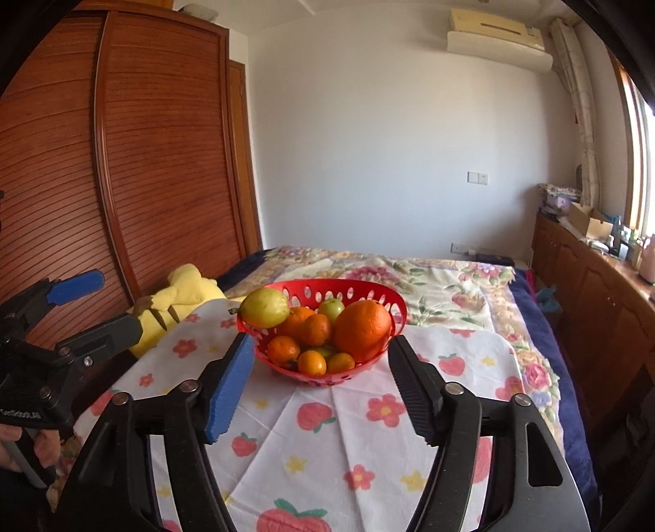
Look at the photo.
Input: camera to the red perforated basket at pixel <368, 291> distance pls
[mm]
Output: 438 mm
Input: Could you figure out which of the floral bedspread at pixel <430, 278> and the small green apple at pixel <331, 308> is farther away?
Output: The floral bedspread
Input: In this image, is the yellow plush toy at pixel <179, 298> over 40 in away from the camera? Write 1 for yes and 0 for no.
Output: 0
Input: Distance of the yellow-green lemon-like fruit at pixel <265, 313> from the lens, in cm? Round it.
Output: 34 cm
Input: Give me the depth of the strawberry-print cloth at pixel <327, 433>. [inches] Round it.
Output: 11 in
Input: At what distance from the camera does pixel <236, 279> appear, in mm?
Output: 1171 mm
